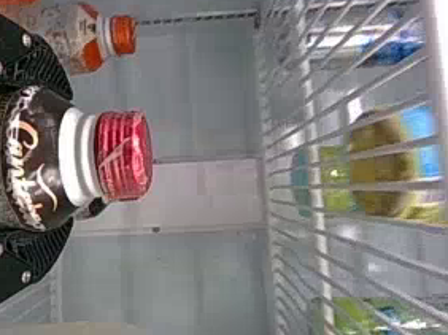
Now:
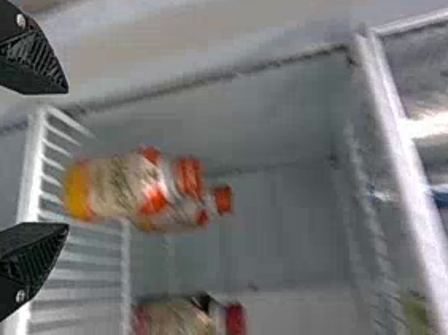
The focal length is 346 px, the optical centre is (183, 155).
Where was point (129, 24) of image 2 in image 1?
out of view
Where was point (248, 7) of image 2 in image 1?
out of view
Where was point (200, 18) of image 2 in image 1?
out of view
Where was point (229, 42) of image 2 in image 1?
out of view
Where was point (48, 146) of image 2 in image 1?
out of view
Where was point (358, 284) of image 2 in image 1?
[262, 156]
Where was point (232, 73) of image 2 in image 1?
out of view
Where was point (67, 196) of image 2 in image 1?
out of view
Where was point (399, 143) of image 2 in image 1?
out of view
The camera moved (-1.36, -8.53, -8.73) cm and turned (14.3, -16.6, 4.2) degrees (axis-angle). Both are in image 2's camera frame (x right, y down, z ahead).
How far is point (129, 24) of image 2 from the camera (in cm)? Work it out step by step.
Same point in image 1: out of view, so can't triangulate
Depth by eye ~ 26.1 cm
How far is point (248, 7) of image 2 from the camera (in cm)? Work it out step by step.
Same point in image 1: out of view, so can't triangulate
Depth by eye ~ 24.8 cm
